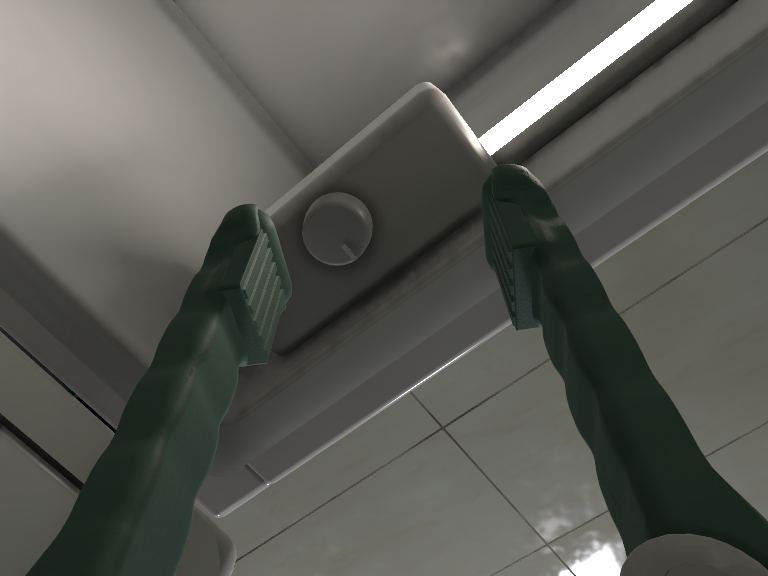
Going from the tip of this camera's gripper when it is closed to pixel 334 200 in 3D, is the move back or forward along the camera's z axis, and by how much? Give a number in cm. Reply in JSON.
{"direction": "forward", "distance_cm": 6.9}

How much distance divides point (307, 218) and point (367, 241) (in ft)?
0.088

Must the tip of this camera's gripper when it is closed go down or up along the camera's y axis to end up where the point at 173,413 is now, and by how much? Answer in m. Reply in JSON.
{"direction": "down", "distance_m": 0.038}

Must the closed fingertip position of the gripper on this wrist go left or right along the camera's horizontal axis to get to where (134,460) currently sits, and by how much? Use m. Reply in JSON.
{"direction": "left", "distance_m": 0.042}

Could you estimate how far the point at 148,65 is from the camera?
0.487 m

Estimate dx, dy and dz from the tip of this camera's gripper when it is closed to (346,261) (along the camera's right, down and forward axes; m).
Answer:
(-0.015, 0.004, 0.076)

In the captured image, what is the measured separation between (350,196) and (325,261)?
1.18 inches

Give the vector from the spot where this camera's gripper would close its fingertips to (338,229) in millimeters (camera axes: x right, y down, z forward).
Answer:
(-18, -10, 71)

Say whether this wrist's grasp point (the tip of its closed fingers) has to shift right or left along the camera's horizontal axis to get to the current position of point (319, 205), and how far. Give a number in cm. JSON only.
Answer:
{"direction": "left", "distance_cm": 2.6}

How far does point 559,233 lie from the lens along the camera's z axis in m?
0.140

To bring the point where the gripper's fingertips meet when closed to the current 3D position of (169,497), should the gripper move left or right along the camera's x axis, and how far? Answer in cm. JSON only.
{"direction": "left", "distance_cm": 3.7}

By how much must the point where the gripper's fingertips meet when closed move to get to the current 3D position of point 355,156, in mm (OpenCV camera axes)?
(-12, -41, 77)

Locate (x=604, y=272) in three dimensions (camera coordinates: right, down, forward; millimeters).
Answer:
(313, -22, 840)

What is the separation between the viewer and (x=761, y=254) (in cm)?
82.4

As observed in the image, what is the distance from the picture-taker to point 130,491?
9.5cm

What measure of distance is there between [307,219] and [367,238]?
26 mm

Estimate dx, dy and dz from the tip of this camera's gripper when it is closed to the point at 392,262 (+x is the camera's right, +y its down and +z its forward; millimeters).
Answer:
(4, 3, 92)

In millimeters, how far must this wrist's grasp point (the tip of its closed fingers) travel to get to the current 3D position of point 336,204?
72

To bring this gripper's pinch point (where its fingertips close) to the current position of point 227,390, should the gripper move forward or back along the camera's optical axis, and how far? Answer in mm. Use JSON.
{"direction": "back", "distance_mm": 40}

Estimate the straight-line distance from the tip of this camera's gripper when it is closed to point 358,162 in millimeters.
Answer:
87
